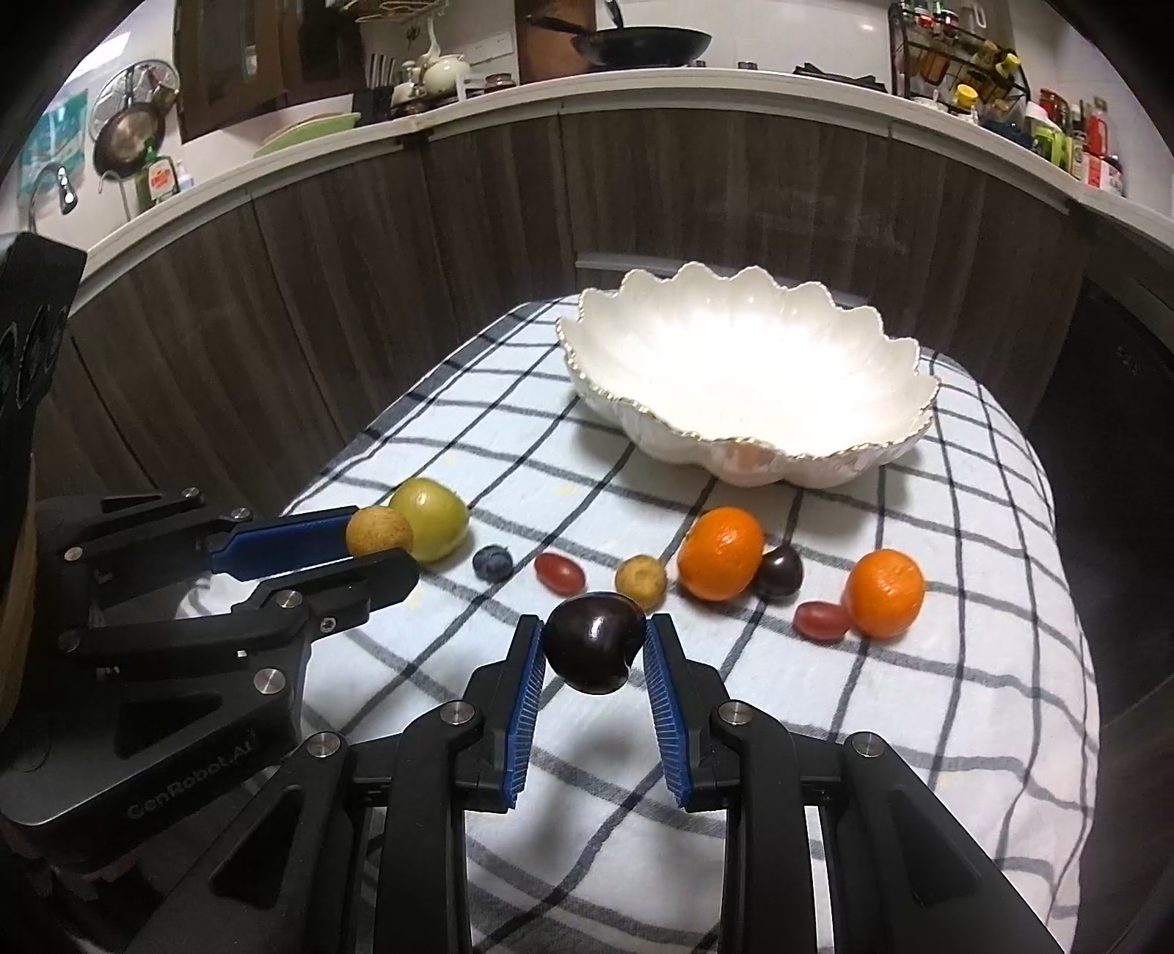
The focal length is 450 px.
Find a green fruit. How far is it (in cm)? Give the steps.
Location: (438, 514)
Edges: (413, 478), (449, 553)
Span in pixels = √((449 - 413)² + (553 - 478)²) = 83 px
Real span ≈ 4.5 cm
Distance = focal length × real span / span in pixels = 450 × 4.5 / 83 = 24.4 cm
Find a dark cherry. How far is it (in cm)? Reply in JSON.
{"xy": [593, 637], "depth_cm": 10.4}
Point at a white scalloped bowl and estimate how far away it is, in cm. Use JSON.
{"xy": [752, 379], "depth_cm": 35.4}
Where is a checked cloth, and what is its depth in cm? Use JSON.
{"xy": [544, 886], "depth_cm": 12.3}
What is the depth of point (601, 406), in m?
0.266
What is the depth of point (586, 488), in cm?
28.3
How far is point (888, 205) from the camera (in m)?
0.484
